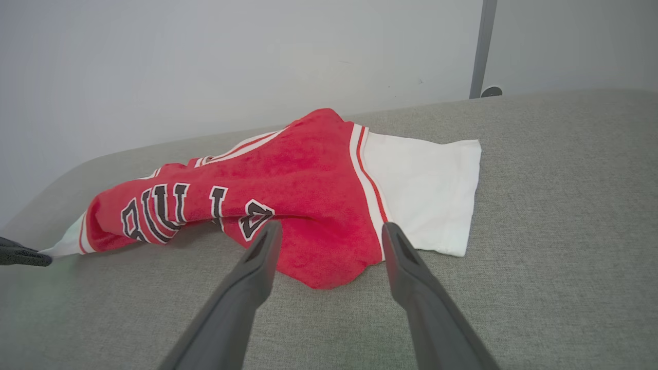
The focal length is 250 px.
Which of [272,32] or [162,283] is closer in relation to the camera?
[162,283]

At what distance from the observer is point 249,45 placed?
518mm

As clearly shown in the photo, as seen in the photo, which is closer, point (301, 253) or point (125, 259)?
point (301, 253)

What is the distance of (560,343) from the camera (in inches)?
5.47

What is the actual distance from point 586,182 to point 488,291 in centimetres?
14.2

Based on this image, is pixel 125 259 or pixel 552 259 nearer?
pixel 552 259

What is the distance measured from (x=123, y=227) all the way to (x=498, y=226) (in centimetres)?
31.4

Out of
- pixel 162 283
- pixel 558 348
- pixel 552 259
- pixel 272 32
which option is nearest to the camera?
pixel 558 348

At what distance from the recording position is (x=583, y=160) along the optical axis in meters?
0.221

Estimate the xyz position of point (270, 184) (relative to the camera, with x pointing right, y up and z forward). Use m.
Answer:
(-0.046, 0.015, 0.199)

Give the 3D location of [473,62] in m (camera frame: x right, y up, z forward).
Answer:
(0.284, 0.277, 0.487)

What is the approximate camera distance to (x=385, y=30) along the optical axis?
1.538ft

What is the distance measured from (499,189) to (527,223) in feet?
0.126

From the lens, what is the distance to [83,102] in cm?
65.7

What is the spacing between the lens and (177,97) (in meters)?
0.619

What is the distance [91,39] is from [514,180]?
83.9 cm

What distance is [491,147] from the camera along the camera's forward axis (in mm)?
257

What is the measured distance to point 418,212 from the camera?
0.215 meters

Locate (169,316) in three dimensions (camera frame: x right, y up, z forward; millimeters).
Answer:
(-132, -93, 204)

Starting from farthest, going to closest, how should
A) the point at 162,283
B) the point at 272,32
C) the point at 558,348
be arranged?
the point at 272,32 → the point at 162,283 → the point at 558,348

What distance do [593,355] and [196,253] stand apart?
298 millimetres

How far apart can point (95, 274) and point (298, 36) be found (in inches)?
19.91

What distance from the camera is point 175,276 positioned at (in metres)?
0.229
